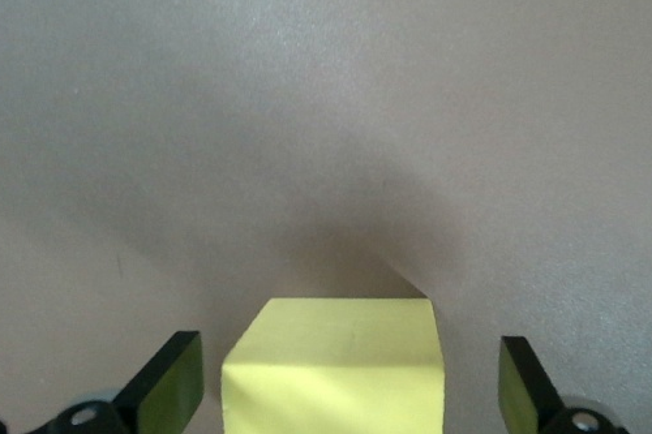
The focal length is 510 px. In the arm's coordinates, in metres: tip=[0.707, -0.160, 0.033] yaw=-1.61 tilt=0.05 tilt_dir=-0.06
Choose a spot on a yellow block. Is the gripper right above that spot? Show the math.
Yellow block: pixel (334, 379)
Going straight down, the gripper lands at: (351, 360)
Error right in the image ≈ -0.003 m
Error up in the image ≈ 0.004 m
Image right, in the arm's axes = (cos(yaw), sin(yaw)) = (cos(-1.61), sin(-1.61)) = (-0.039, -0.999)
Image up, in the arm's axes = (-sin(yaw), cos(yaw)) = (0.999, -0.039)
Move = error right × image right + error up × image up = -0.003 × (-0.039, -0.999) + 0.004 × (0.999, -0.039) = (0.004, 0.003) m
Target = tip + move = (0.707, -0.160) + (0.004, 0.003) = (0.711, -0.157) m
Length of the move = √(0.004² + 0.003²) = 0.005 m
Lined up (within 0.02 m)? 0.005 < 0.02, so yes
